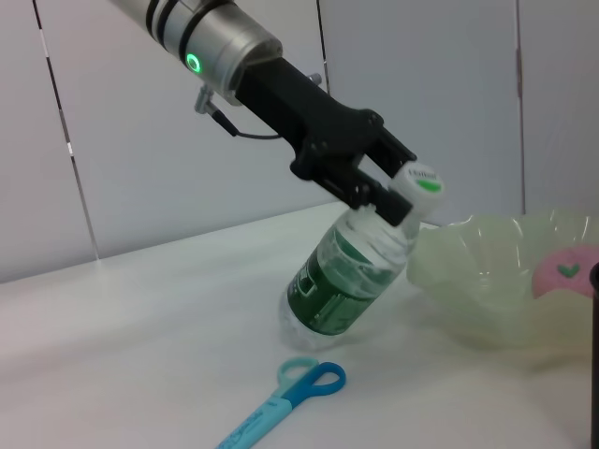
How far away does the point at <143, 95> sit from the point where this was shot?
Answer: The point at <143, 95> sits about 80.6 cm away.
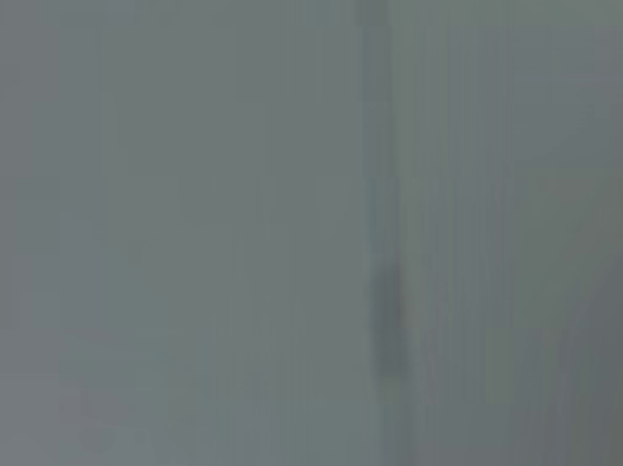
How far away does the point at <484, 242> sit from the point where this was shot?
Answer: The point at <484, 242> sits about 58.1 cm away.
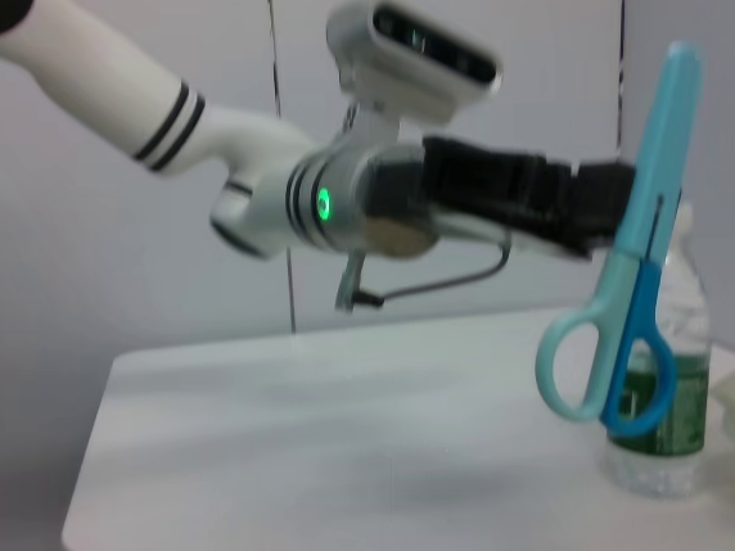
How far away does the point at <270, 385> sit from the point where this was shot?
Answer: The point at <270, 385> sits about 71.8 cm away.
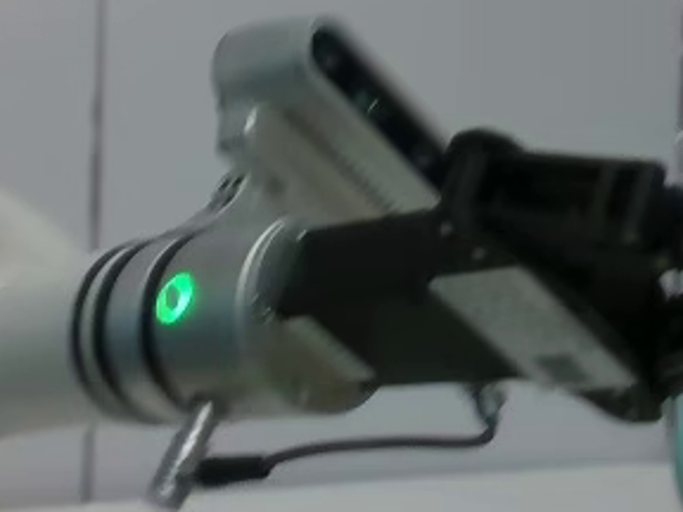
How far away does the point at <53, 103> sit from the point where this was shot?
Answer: The point at <53, 103> sits about 87.1 cm away.
